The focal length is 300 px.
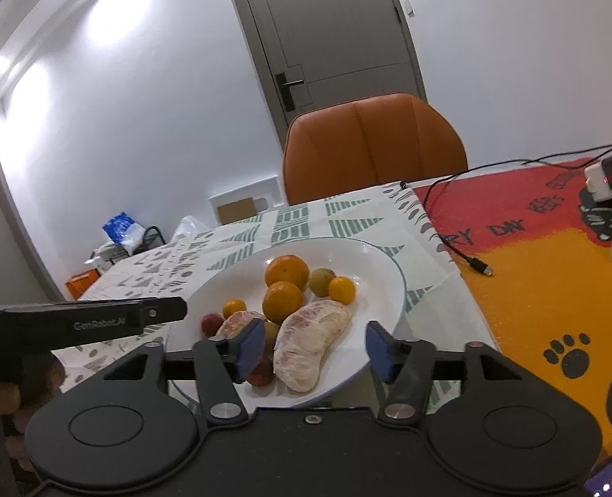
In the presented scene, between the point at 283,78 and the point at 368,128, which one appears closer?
the point at 368,128

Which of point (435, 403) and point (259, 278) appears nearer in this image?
point (435, 403)

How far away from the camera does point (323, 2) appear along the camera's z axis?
1.21 metres

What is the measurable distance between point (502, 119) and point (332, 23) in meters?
1.06

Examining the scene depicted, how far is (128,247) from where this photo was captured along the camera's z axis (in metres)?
1.71

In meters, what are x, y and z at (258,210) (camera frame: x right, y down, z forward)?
(-0.289, -0.230, 1.773)

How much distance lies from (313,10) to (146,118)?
1184 mm

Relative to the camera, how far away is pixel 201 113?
154.0 cm

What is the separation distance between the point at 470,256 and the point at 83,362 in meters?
0.49

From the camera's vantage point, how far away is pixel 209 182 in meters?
1.74

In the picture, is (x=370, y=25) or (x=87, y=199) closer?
(x=370, y=25)

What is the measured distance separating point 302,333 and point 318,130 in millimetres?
614

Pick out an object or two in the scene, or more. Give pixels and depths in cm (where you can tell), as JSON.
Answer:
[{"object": "peeled citrus segment", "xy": [311, 344], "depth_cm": 20.9}, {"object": "black cable", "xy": [470, 262]}, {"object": "red-and-orange mat", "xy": [543, 247], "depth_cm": 24.2}]

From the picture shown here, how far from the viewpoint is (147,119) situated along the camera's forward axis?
1544 mm

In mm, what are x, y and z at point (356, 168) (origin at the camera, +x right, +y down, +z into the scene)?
(128, -205, 736)

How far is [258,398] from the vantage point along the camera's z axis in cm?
18.9

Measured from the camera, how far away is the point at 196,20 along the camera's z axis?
1259 mm

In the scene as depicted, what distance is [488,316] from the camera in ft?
0.65
